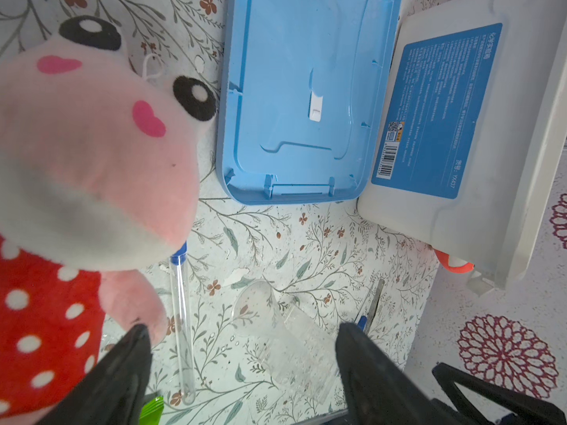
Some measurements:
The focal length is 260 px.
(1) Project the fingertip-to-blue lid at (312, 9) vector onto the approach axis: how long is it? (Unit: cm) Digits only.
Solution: 24.4
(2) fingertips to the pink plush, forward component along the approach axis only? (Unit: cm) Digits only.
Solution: 3.3
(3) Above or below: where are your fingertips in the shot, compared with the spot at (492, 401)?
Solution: above
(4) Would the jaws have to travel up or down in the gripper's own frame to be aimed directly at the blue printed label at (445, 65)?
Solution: up
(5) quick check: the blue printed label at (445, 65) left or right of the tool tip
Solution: right
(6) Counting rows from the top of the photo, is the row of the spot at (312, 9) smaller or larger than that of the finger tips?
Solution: smaller
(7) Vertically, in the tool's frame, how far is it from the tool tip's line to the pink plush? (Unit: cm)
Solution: up by 5.8
